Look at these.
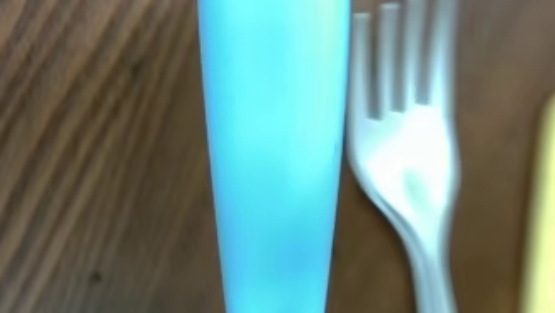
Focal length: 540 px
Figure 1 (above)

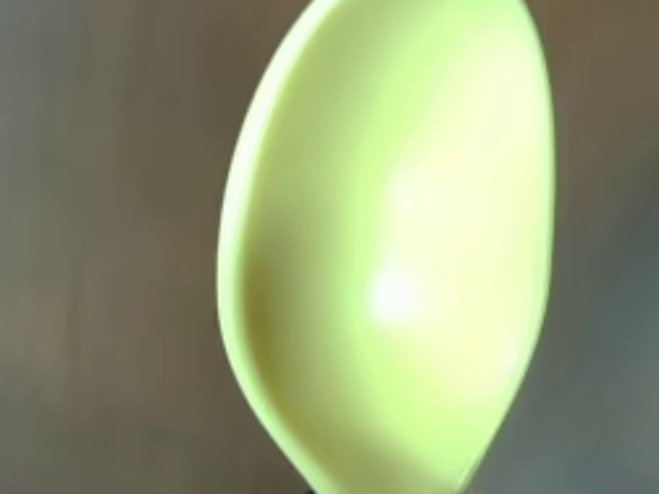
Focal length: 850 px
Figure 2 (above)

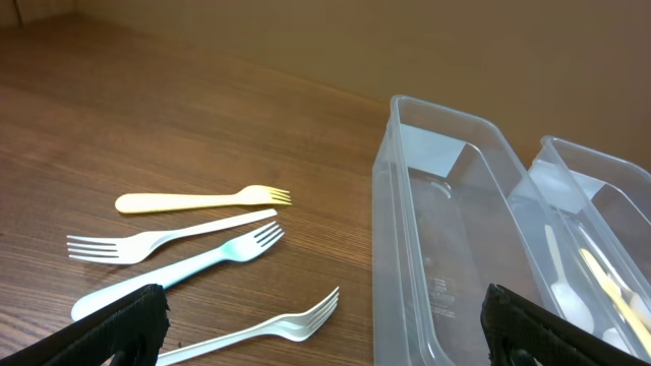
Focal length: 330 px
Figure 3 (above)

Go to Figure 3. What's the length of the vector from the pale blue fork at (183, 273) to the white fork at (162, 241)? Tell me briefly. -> Close to 3.9 cm.
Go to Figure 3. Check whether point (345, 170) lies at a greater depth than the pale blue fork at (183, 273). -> Yep
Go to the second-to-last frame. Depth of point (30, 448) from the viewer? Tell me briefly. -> I'd estimate 14.4 cm.
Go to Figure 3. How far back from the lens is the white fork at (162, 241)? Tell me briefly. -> About 27.3 cm.
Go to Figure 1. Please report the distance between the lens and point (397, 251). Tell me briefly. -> Point (397, 251) sits about 15.7 cm away.
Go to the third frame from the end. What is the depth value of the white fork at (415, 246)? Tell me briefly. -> Its depth is about 15.4 cm.
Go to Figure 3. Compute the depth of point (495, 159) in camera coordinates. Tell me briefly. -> I'd estimate 37.7 cm.
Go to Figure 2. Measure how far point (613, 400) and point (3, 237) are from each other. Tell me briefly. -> Close to 10.5 cm.
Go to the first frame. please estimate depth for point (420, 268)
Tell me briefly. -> It's 15.6 cm away.
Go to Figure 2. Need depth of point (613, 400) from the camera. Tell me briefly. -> Roughly 14.7 cm.
